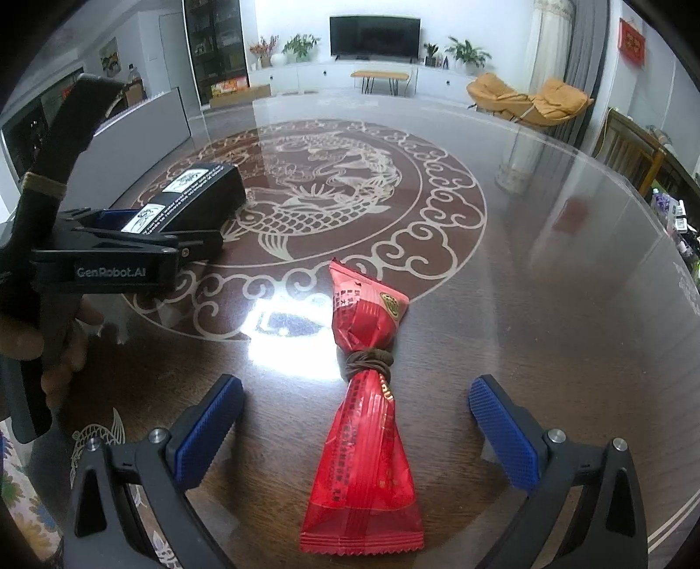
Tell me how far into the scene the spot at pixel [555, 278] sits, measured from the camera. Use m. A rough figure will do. 0.15m.
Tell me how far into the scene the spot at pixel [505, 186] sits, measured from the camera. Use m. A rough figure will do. 0.22m.
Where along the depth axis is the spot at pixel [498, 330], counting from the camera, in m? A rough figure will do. 0.13m.
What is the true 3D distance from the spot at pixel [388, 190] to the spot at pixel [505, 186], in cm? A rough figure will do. 12cm.
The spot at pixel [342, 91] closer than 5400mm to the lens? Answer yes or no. Yes.
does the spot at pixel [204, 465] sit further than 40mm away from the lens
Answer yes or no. Yes.
